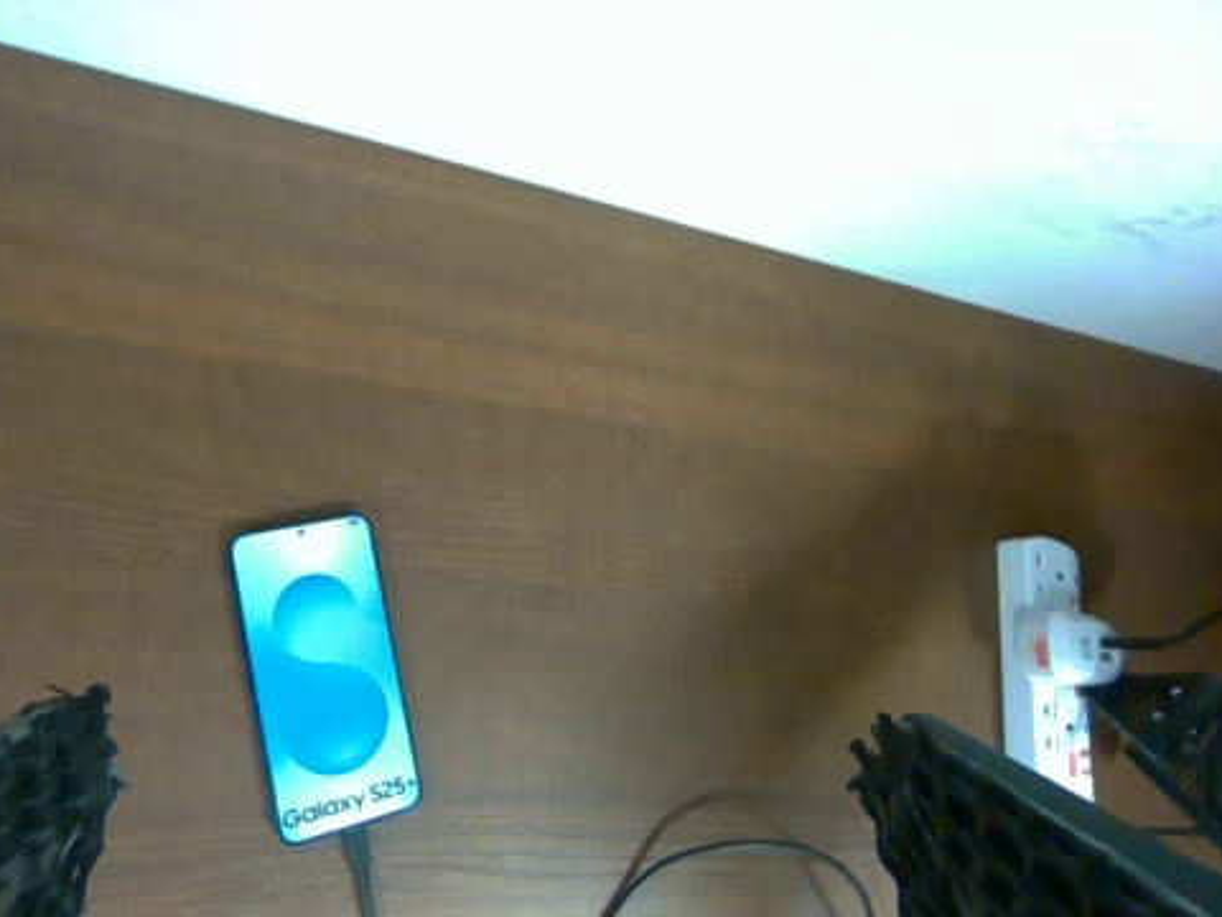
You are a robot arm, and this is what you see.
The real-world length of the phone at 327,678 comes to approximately 6 in.
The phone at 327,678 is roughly 3 in across.
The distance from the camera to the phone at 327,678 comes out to 17 in.
